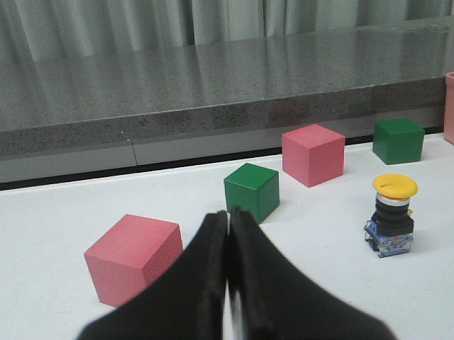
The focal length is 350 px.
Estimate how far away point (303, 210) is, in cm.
42.5
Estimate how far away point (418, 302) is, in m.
0.29
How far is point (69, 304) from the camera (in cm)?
32.9
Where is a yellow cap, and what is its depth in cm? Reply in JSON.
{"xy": [393, 185], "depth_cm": 31.9}
